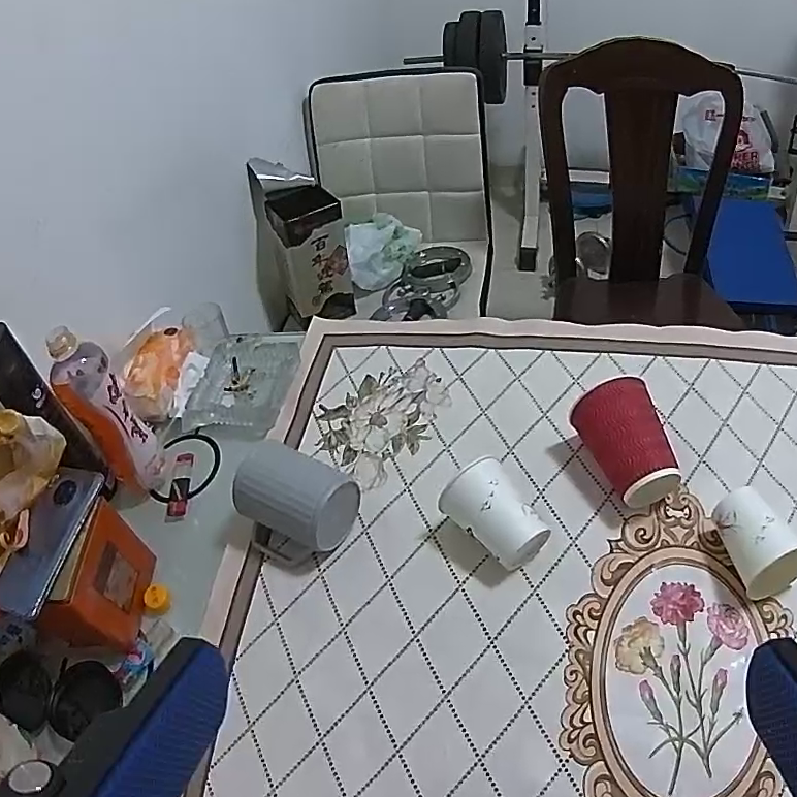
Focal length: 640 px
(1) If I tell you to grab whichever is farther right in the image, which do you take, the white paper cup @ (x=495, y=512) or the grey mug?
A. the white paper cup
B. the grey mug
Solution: A
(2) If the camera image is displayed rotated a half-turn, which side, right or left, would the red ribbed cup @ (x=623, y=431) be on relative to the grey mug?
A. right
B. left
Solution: B
